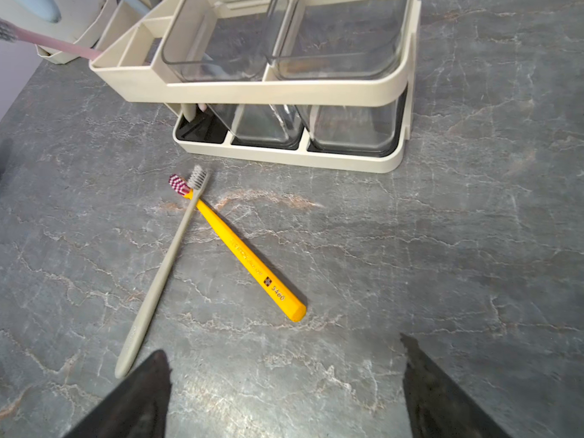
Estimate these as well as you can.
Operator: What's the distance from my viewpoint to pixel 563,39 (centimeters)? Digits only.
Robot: 22.0
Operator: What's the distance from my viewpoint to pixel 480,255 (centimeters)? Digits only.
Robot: 19.5
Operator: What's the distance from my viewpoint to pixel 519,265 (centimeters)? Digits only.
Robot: 18.7
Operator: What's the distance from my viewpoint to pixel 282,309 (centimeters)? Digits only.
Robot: 21.5
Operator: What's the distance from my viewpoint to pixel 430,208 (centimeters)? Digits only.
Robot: 21.3
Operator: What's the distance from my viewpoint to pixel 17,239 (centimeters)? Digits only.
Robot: 35.5
